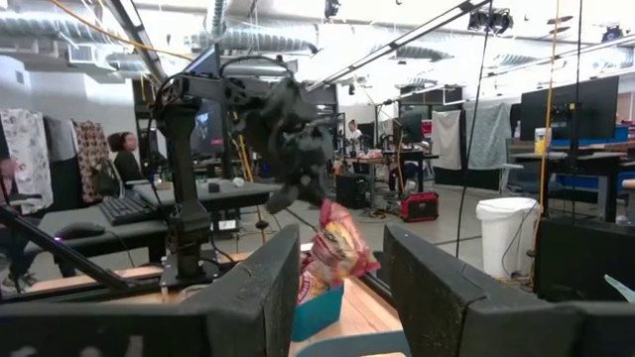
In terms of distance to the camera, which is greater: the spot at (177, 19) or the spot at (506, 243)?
the spot at (177, 19)
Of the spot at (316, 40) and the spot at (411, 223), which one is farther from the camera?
the spot at (316, 40)
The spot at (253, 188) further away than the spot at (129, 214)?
yes
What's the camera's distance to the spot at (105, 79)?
about 15.6 feet
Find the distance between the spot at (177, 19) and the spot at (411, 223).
about 13.2 feet
